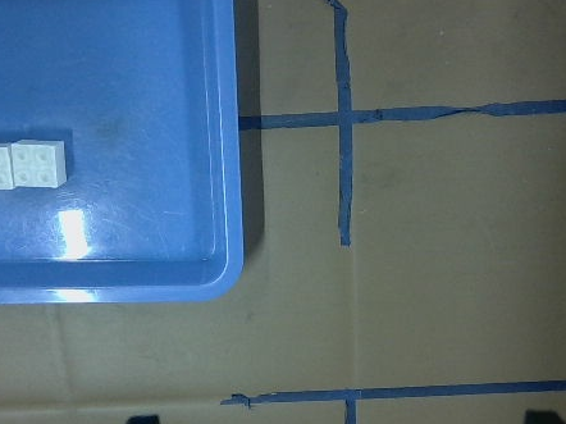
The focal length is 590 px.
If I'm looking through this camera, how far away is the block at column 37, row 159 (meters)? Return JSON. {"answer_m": 0.436}
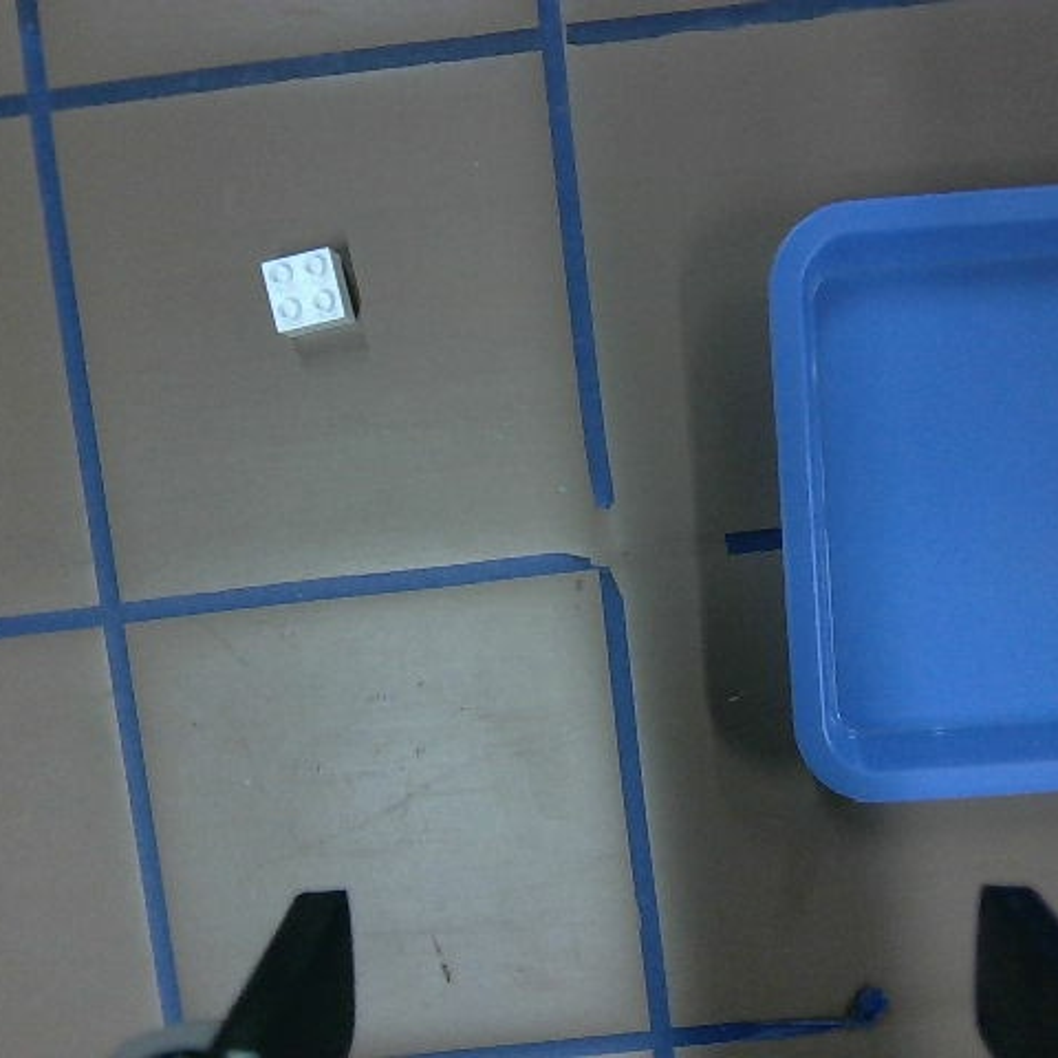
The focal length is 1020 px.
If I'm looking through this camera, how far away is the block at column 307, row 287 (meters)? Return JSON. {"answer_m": 0.458}
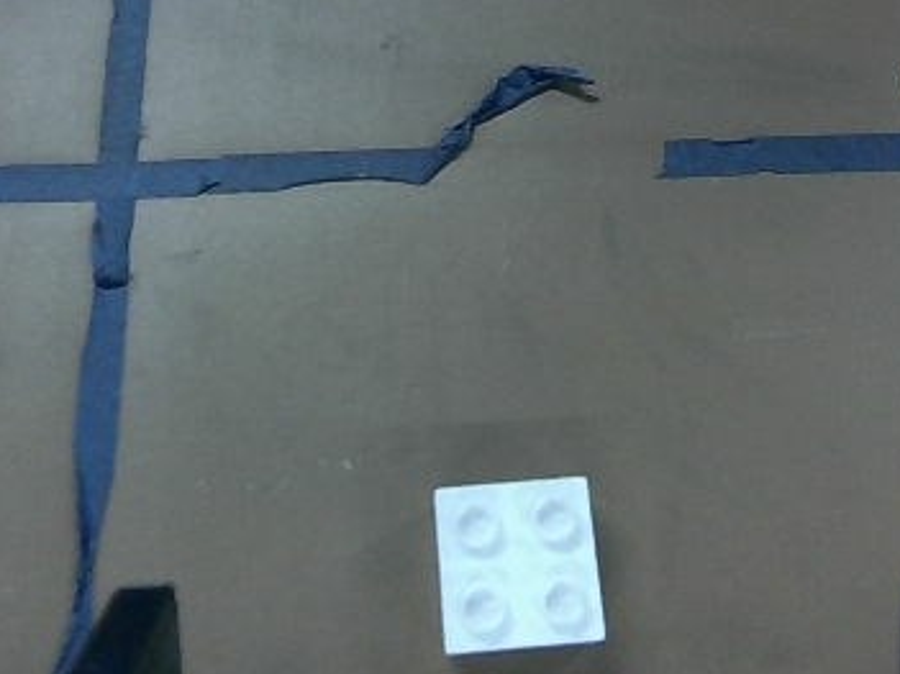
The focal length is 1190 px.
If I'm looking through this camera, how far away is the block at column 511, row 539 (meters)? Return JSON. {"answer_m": 0.227}
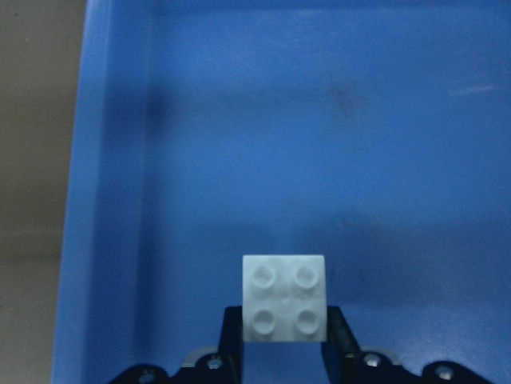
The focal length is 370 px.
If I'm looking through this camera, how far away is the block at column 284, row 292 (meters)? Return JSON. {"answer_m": 0.146}
